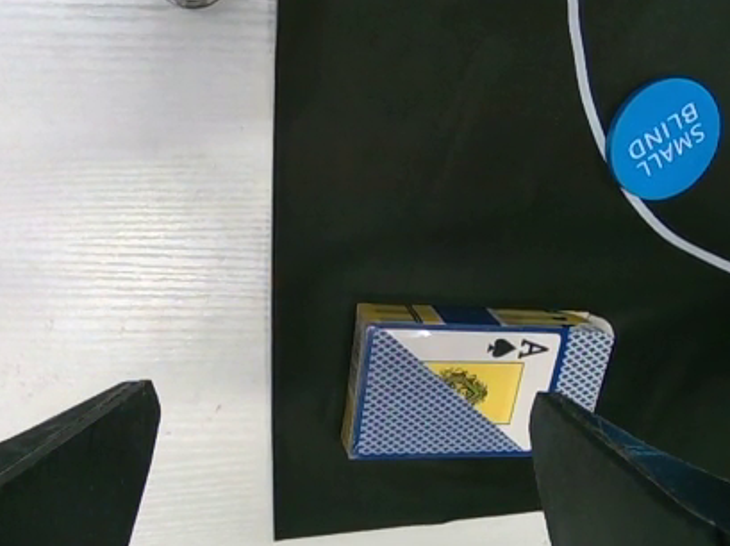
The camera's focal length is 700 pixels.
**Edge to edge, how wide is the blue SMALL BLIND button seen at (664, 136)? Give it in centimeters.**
5.1 cm

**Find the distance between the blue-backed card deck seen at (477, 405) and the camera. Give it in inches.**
12.1 in

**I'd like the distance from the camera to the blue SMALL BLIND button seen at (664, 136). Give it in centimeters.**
29.1 cm

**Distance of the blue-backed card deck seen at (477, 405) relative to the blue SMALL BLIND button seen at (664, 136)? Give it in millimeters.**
138 mm

